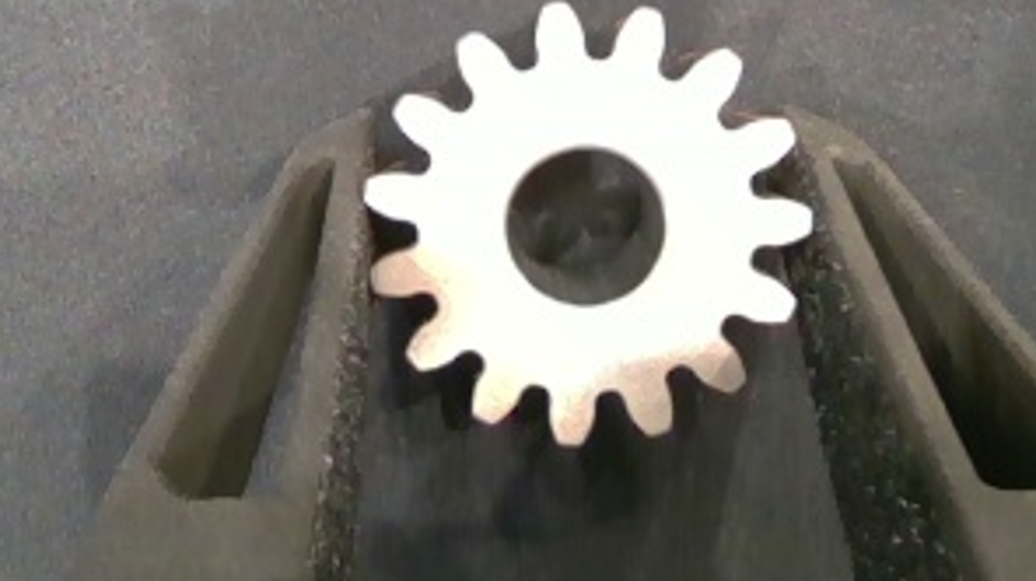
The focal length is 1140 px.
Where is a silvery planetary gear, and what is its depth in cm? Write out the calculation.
Position in the image: (572, 106)
Opposite edges: (570, 10), (604, 394)
Size in the image = √((604 - 570)² + (394 - 10)²) = 386 px
Real size ≈ 3.5 cm
Distance = focal length × real size / size in the image = 1140 × 3.5 / 386 = 10.3 cm
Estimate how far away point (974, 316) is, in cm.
8.9
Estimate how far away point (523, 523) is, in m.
0.135
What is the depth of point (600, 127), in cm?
10.4
